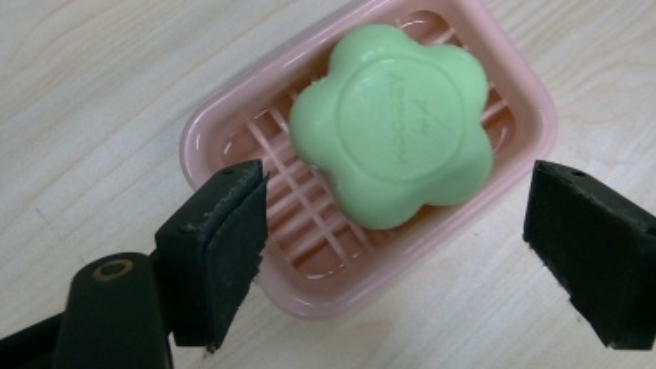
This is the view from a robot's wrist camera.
Can you tell how far the soap at pixel [392, 122] is from the camera?
Answer: Depth: 4.4 inches.
Set the gripper width for the soap at pixel [392, 122]: how wide is it?
Answer: 2.4 inches
